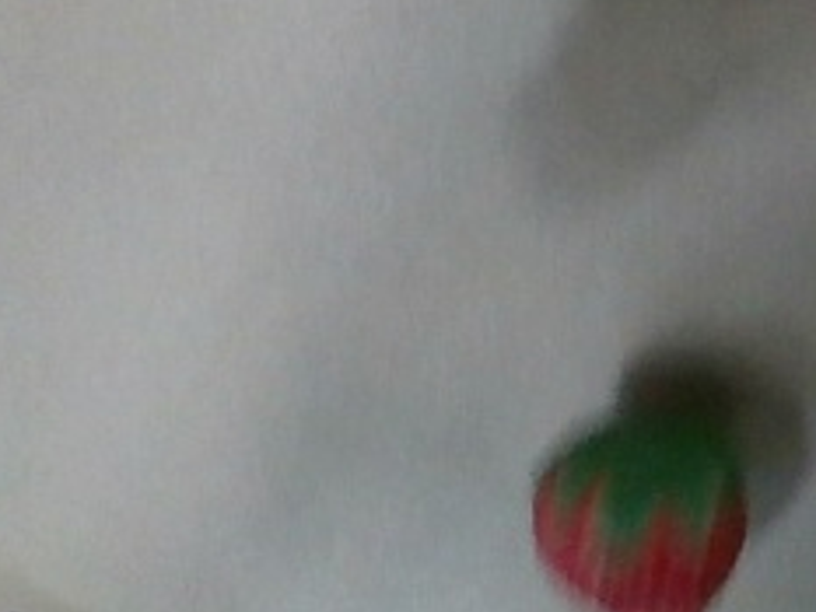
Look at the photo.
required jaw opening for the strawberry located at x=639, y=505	2.7cm.
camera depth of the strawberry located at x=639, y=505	18.0cm.
